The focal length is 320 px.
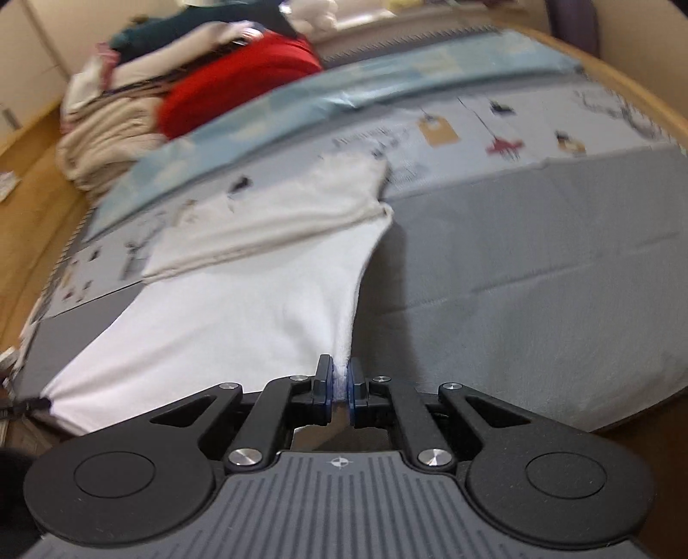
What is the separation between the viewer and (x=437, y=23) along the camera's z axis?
1.00 metres

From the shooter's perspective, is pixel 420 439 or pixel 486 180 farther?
pixel 486 180

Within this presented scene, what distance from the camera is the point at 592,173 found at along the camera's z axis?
376mm

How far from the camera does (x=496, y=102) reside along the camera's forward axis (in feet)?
1.88

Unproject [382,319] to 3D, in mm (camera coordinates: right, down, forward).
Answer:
(48, 34, 371)

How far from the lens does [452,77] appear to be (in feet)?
2.23

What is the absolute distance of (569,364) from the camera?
257mm

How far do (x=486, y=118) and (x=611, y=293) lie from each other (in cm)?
44.5

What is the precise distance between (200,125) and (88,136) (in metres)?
0.56

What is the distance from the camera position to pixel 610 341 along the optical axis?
9.76 inches

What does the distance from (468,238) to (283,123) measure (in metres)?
0.64

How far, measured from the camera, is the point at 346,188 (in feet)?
1.66

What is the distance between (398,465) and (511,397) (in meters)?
0.27

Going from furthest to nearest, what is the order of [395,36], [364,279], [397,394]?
1. [395,36]
2. [364,279]
3. [397,394]

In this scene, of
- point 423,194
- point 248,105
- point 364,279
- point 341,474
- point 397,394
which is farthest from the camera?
point 248,105

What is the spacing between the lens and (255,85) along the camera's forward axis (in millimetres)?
826

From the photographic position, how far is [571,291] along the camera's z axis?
0.30 m

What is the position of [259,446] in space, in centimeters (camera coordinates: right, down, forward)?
(-1.7, 3.3, 6.1)

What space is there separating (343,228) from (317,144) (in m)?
0.37

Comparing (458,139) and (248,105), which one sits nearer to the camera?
(458,139)

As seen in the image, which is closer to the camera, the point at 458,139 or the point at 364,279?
the point at 364,279

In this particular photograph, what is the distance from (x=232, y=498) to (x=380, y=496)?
0.03 metres

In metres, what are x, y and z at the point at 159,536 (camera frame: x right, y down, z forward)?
(-0.029, 0.039, 0.033)
